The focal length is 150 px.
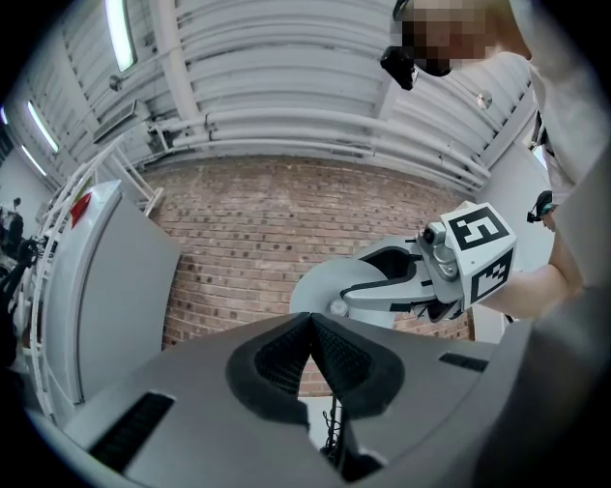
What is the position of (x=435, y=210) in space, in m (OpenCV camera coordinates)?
(1.311, -0.339, 1.153)

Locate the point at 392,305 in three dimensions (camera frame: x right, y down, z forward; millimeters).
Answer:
(91, 65, 132)

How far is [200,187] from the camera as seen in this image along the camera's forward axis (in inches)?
41.27

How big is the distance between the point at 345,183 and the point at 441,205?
3.710 feet

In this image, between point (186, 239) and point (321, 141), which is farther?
point (321, 141)

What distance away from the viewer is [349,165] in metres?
1.296

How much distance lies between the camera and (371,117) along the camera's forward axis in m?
1.152

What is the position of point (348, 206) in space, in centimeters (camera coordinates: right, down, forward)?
(32.6, -28.7, 105.8)

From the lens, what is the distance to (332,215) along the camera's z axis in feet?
3.300

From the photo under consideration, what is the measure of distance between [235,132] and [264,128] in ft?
0.849

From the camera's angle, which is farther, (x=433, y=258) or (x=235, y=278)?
(x=235, y=278)

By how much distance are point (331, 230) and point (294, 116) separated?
953 mm

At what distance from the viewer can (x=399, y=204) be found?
44.33 inches

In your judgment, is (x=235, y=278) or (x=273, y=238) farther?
(x=273, y=238)

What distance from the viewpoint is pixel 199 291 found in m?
0.725

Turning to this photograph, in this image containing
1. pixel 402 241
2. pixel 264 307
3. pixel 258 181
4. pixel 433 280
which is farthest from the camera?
pixel 258 181

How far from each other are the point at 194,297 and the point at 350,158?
1.738 meters

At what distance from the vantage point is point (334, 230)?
95.5 centimetres

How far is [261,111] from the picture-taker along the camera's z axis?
879 mm

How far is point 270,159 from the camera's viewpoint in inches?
49.09

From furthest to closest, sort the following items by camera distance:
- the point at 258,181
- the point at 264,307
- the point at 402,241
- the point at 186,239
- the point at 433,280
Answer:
the point at 258,181
the point at 186,239
the point at 264,307
the point at 402,241
the point at 433,280

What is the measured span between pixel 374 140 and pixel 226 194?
1.388 m

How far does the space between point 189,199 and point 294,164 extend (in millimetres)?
953
